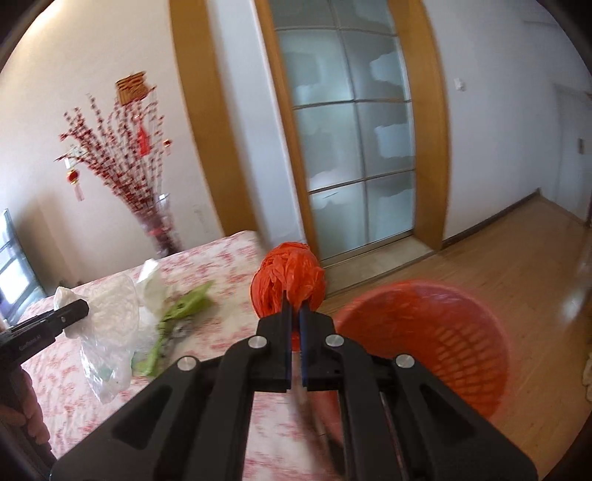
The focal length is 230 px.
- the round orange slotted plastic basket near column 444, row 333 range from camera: 32.2 centimeters.
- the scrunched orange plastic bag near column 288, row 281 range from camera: 11.8 centimeters.
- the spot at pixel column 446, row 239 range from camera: 148.1 centimeters.
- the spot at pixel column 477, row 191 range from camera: 137.4 centimeters.
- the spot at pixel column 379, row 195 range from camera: 150.2 centimeters.
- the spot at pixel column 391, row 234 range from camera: 169.3 centimeters.
